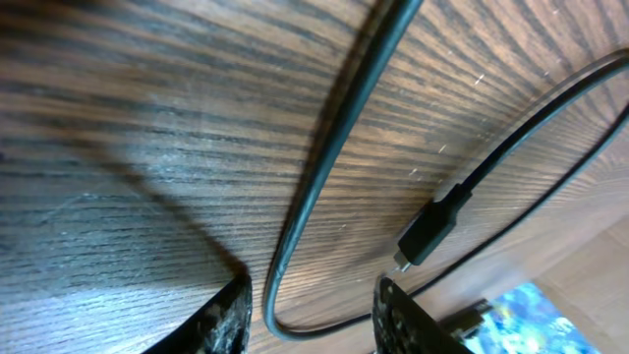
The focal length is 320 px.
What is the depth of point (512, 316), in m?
0.907
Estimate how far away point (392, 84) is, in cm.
6.5
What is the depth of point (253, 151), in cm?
6.1
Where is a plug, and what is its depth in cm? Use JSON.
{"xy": [433, 224], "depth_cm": 11.9}
